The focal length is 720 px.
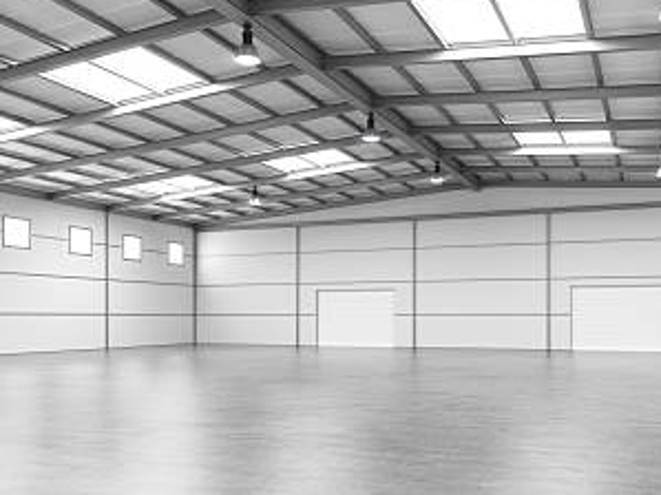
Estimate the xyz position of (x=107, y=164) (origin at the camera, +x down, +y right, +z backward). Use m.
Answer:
(-2.53, -6.98, -23.99)

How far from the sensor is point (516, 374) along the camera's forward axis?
1650 cm

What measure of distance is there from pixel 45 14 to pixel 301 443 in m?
9.45

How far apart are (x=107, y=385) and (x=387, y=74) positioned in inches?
351

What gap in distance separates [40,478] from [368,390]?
7.69m

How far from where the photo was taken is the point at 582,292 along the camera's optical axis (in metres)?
27.0

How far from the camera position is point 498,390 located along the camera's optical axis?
42.6 ft

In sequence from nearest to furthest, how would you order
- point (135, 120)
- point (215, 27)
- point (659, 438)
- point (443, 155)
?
point (659, 438) < point (215, 27) < point (135, 120) < point (443, 155)

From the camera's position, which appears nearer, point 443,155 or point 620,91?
point 620,91

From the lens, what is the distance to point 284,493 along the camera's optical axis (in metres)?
5.46

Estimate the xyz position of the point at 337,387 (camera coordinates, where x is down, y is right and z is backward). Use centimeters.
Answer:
(268, 14, -1358)

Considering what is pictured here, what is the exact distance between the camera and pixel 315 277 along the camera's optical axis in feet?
105

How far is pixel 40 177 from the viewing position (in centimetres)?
2550

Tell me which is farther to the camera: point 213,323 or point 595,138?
point 213,323

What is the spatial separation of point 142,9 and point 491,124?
33.5 feet

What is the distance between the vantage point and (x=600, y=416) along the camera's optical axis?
367 inches

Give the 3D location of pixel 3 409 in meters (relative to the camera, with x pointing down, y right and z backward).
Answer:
(2.36, -4.65, -10.64)

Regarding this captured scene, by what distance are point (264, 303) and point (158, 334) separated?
188 inches

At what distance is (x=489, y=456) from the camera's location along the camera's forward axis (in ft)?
22.3

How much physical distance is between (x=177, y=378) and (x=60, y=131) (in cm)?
840

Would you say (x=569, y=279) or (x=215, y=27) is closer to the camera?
(x=215, y=27)

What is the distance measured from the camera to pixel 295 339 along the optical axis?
32323 millimetres

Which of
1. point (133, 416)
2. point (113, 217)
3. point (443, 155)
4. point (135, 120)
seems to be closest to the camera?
point (133, 416)
